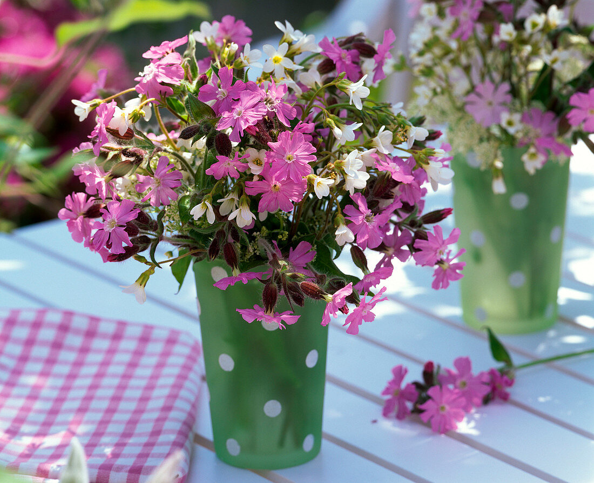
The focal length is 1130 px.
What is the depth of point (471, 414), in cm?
78.6
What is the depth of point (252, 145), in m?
0.618
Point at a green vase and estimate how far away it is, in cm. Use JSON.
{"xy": [261, 375], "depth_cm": 69.3}
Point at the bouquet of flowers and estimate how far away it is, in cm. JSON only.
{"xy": [264, 170], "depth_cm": 60.8}
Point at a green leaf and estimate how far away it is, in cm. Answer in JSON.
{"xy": [180, 267], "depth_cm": 67.5}
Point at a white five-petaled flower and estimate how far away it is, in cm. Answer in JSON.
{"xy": [278, 60], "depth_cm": 64.3}
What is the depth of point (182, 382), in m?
0.809
